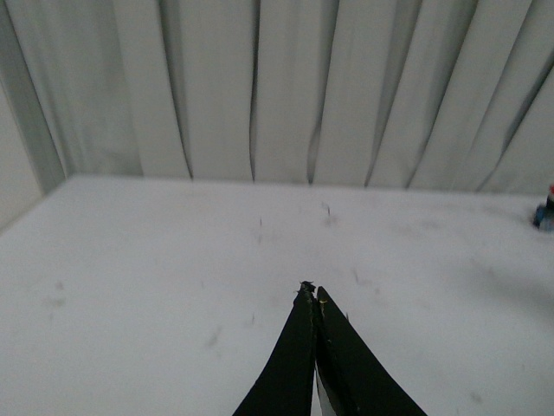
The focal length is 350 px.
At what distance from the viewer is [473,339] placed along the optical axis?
0.400 m

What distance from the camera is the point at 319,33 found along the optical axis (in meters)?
0.520

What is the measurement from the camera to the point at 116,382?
337 millimetres

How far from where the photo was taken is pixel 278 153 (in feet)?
2.133

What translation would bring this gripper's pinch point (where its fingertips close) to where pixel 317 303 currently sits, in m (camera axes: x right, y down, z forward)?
(0.001, 0.002, -0.013)

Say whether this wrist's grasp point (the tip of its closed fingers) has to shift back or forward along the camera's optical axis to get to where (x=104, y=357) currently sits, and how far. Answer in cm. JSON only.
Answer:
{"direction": "forward", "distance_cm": 25.7}

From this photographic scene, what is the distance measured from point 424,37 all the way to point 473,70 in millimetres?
97

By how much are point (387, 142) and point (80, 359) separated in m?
0.563

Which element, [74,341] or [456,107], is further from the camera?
[456,107]

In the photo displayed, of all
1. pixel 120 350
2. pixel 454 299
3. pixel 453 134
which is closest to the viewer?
pixel 120 350

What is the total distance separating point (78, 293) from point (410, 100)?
1.890ft

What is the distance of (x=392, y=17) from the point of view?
19.70 inches

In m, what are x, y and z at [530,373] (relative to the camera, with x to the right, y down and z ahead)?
(0.271, 0.172, 0.367)

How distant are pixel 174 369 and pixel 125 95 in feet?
1.546

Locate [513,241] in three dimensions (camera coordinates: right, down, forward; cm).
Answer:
(39.3, 4.7, 56.8)

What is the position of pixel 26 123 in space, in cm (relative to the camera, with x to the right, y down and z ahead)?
(-41.9, -14.9, 57.1)

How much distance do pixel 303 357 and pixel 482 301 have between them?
47.2 cm

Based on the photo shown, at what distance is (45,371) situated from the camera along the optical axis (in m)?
0.344

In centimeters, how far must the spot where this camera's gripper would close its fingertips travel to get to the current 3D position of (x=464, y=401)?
33.7

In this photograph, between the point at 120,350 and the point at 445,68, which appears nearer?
the point at 120,350

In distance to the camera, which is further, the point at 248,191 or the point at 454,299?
the point at 248,191

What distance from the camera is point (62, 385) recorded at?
0.332 meters

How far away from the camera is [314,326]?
0.080m

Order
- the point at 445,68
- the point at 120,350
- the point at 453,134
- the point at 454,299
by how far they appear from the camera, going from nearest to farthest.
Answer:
the point at 120,350 → the point at 454,299 → the point at 445,68 → the point at 453,134

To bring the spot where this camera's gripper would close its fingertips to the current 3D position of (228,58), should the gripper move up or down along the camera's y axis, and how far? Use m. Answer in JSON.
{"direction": "up", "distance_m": 0.265}

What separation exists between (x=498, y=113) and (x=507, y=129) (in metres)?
0.043

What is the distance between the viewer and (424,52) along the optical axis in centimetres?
52.9
